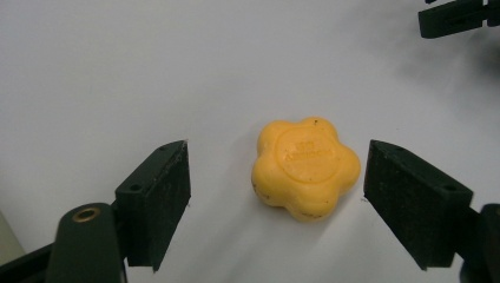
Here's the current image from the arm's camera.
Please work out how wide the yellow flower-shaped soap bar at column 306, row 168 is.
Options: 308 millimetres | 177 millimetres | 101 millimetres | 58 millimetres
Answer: 58 millimetres
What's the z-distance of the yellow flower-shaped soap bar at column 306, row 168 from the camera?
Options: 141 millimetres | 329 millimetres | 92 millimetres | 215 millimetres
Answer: 141 millimetres
